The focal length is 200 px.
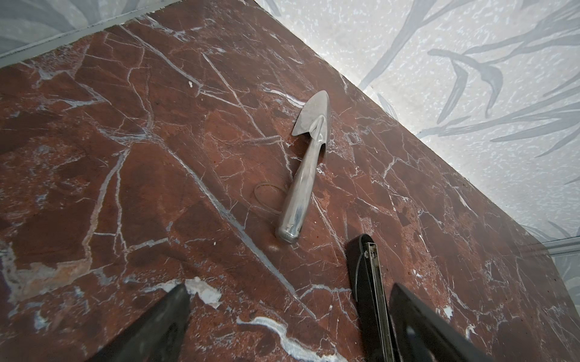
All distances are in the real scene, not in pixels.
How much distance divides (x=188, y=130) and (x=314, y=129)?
15.9 centimetres

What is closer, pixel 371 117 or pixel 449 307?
pixel 449 307

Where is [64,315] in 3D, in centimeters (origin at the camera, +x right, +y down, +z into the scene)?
(-13.8, 7.8, 12.5)

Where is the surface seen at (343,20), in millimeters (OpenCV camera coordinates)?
(114, -315, 430)

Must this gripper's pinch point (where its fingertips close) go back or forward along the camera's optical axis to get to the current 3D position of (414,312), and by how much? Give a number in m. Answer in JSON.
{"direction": "back", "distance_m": 0.018}

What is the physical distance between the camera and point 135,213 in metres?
0.165

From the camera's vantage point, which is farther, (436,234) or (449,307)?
(436,234)

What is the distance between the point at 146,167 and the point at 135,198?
2.8cm

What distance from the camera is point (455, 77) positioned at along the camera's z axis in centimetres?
44.3

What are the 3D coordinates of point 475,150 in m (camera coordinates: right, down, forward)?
(0.493, -0.073, 0.537)

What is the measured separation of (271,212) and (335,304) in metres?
0.113

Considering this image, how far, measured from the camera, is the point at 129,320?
13.7cm

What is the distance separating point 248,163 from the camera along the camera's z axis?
23.8 cm

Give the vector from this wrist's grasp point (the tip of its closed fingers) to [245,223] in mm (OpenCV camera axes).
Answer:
(-44, -9, 111)

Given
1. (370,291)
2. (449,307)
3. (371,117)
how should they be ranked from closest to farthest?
(370,291), (449,307), (371,117)

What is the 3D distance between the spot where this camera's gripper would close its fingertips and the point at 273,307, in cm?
10.7

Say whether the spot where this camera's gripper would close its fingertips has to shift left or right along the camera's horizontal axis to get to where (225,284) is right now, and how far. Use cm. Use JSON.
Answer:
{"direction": "left", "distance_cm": 5.4}

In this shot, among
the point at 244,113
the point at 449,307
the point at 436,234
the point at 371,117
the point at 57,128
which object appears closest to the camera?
the point at 57,128

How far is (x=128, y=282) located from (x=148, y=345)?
0.102 meters

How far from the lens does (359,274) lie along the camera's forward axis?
22.7cm

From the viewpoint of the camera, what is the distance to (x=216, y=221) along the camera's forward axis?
0.193 meters

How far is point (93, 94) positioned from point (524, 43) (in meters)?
0.668

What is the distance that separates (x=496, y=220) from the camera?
0.530 meters

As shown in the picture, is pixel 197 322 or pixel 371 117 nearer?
pixel 197 322

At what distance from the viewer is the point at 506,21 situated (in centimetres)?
36.6

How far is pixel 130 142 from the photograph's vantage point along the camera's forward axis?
18.6cm

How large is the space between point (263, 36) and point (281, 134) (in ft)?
0.699
